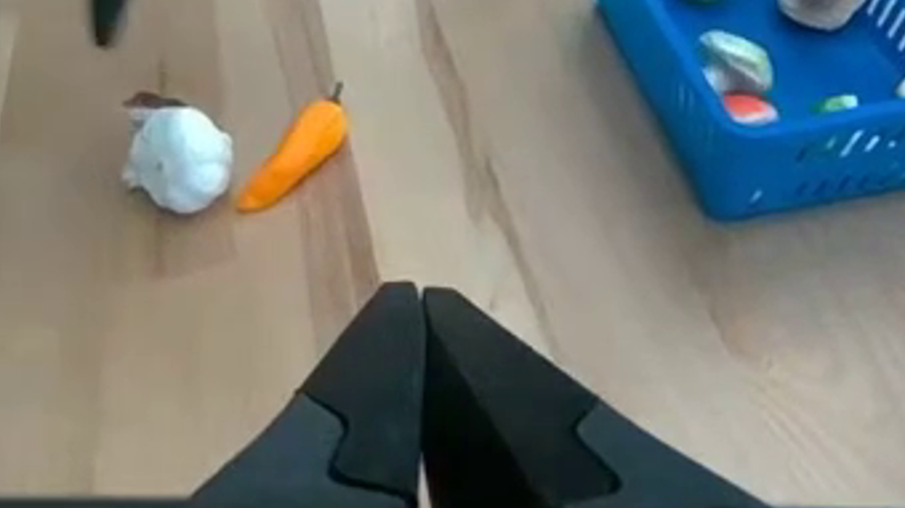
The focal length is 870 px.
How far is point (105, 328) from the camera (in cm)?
28.4
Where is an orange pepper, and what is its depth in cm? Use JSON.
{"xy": [315, 139], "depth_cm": 31.3}
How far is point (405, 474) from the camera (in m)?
0.061
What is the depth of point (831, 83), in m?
0.308
